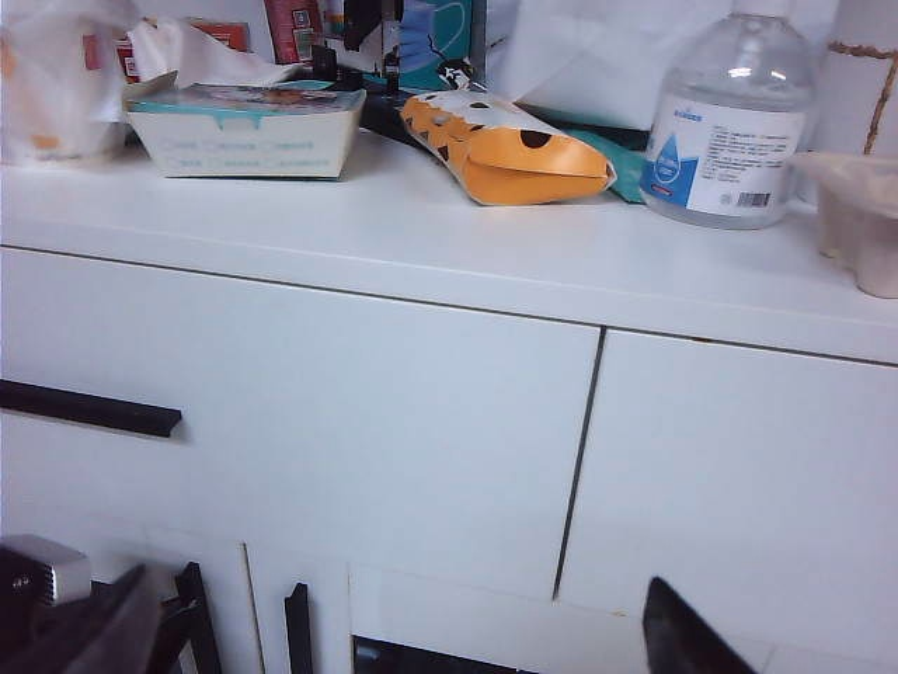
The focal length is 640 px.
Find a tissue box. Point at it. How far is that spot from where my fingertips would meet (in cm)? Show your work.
Where the fingertips would meet: pixel (397, 583), depth: about 9.6 cm
Tissue box: pixel (246, 127), depth: about 37.1 cm
Forward = object depth - fingertip depth = 37.1 - 9.6 = 27.5 cm
Right of the fingertips: about -11.3 cm
Down from the fingertips: about -15.8 cm
Total distance = sqrt(forward^2 + right^2 + down^2) = sqrt(27.5^2 + (-11.3)^2 + (-15.8)^2) = 33.7 cm
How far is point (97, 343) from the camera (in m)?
0.35
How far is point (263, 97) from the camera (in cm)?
42.3
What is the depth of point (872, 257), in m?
0.29
